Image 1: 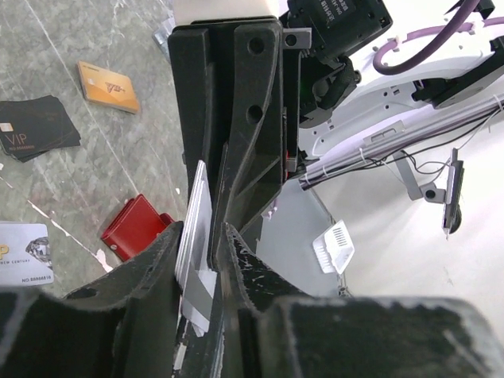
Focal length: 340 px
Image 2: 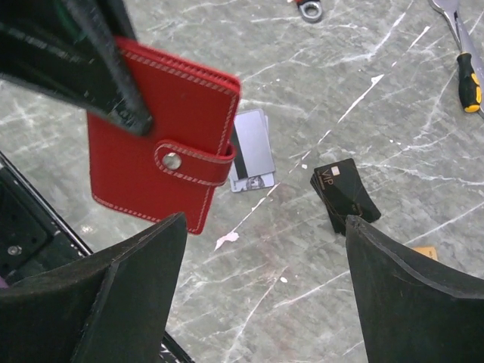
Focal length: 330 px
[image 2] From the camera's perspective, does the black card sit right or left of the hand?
right
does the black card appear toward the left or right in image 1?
left
